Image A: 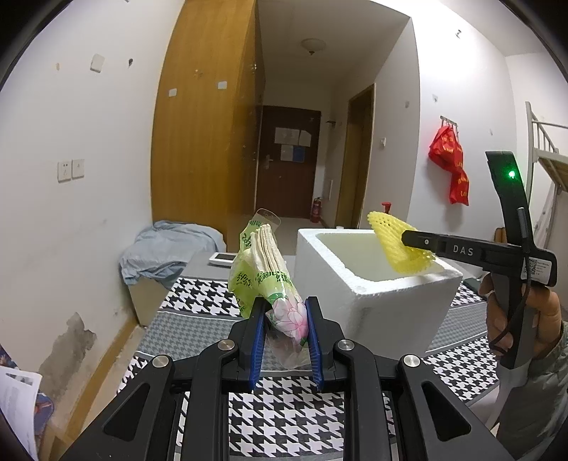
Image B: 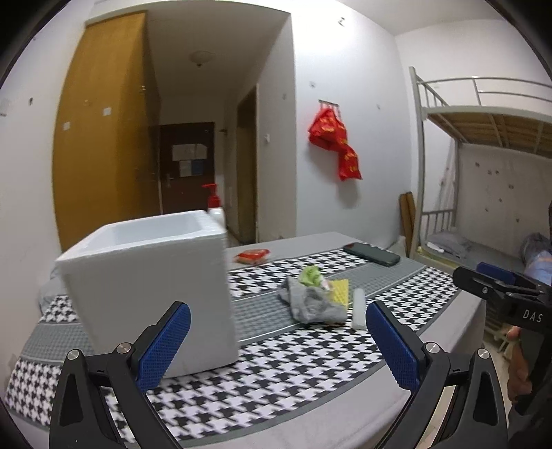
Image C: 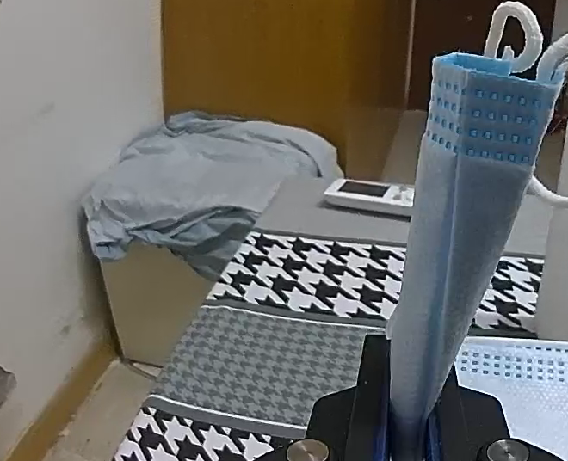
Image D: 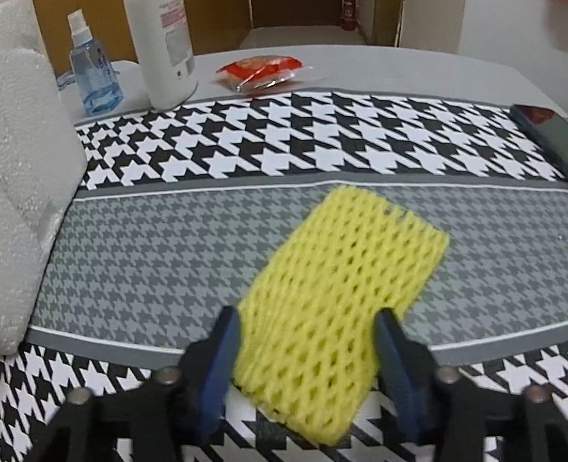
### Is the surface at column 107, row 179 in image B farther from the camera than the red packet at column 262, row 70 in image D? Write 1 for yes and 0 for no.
1

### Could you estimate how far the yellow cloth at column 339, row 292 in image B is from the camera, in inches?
Around 14.2 inches.

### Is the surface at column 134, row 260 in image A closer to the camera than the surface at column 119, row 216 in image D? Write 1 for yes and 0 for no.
0

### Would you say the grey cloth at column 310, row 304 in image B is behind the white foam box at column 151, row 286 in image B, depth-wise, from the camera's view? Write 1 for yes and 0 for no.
1

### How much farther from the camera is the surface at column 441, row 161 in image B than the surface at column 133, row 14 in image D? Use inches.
59.5 inches.

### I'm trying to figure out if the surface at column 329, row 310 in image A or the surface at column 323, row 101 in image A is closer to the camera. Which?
The surface at column 329, row 310 in image A.

